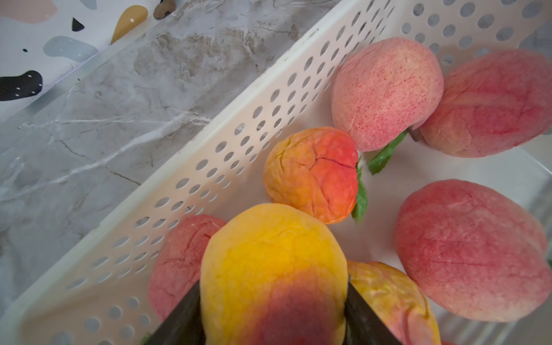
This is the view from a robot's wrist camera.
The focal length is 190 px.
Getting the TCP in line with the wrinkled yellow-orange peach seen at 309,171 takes 2.2 cm to the right and 4.0 cm up.
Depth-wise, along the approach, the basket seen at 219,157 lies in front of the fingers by 4.5 cm.
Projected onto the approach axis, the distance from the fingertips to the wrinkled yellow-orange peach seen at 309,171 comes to 4.2 cm.
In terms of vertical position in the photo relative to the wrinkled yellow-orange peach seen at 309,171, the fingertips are further down.
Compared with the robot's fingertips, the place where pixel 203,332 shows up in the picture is lower.
